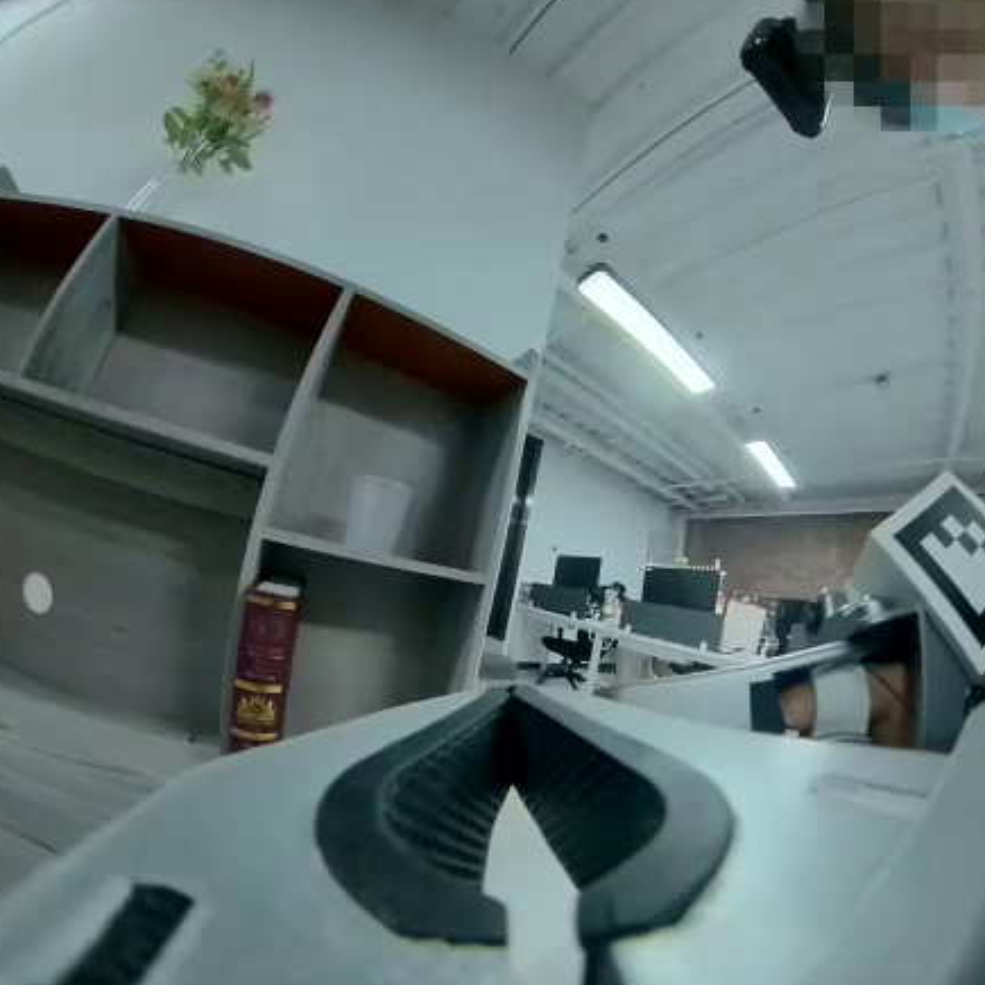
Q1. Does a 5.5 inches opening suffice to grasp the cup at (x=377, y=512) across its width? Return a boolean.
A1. true

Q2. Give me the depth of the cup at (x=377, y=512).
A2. 13.7 inches

